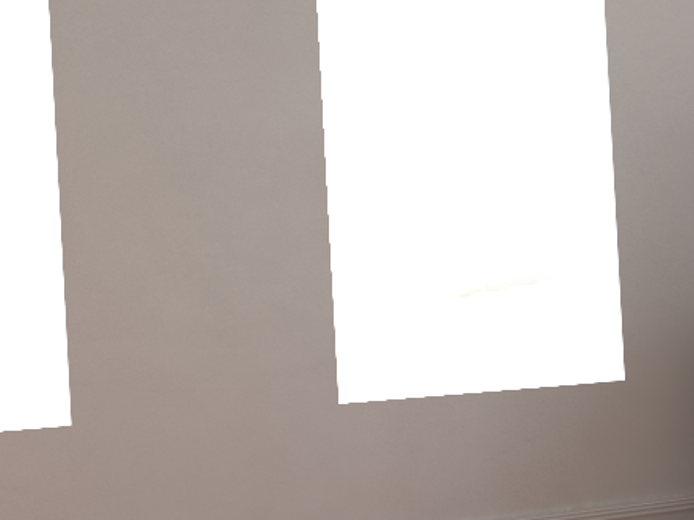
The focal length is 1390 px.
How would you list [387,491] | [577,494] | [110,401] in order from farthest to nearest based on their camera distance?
1. [577,494]
2. [387,491]
3. [110,401]

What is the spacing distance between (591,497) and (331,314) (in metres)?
1.73

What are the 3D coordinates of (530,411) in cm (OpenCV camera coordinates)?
(93, 77, 700)

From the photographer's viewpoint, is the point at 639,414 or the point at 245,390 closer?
the point at 245,390

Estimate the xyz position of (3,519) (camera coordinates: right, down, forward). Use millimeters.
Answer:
(-1467, 1111, 5928)

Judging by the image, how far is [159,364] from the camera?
6.25 metres

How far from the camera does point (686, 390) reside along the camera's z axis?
7.40 meters

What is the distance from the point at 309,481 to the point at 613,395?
1.75 meters

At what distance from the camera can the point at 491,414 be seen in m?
6.91

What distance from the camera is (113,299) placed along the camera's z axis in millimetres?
6181

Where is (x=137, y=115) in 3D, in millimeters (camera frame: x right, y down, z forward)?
(-940, -647, 6276)

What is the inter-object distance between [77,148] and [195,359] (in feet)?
3.53

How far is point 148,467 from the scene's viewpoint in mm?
6196

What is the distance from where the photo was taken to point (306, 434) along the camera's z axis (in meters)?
6.51

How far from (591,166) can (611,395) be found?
124 cm

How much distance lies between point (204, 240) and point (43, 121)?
902 mm

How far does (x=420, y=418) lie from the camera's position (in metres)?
6.75

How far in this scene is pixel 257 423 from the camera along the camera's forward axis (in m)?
6.41

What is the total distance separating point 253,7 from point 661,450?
3137mm

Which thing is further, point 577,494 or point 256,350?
point 577,494

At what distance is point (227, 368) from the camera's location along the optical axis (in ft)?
20.9

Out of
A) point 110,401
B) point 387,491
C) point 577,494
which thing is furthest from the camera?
point 577,494

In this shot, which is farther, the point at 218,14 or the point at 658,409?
the point at 658,409
